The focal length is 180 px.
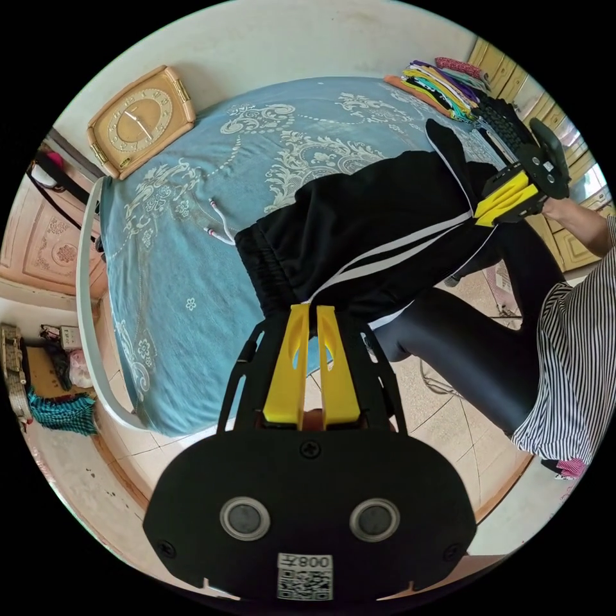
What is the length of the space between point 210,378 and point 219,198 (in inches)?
16.31

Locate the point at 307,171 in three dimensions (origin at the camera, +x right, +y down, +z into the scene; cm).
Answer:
(-0.9, -35.0, 36.7)

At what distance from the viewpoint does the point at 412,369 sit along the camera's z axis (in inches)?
37.10

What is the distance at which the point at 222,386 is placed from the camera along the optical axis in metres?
0.313

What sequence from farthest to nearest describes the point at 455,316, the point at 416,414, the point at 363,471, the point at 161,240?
the point at 416,414 → the point at 161,240 → the point at 455,316 → the point at 363,471

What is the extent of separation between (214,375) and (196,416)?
11.7 cm

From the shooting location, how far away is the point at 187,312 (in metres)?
0.327

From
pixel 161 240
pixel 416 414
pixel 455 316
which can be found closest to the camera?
pixel 455 316

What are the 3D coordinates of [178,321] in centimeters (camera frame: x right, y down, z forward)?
(-28.4, 1.7, 32.5)

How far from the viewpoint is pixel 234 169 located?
1.207 feet

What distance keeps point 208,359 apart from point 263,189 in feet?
1.296

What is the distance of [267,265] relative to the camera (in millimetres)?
282

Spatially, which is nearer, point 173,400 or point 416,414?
point 173,400

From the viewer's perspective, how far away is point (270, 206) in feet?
1.168

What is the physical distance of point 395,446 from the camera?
4.6 centimetres

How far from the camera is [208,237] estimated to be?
13.64 inches

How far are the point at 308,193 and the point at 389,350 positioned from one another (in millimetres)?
379

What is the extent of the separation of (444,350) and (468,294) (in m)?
1.088

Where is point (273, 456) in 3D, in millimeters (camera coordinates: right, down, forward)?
(-12, 44, 45)

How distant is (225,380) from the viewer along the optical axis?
1.031 feet

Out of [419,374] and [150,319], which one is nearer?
[150,319]

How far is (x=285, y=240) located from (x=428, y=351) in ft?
1.110

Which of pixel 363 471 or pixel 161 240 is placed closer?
pixel 363 471
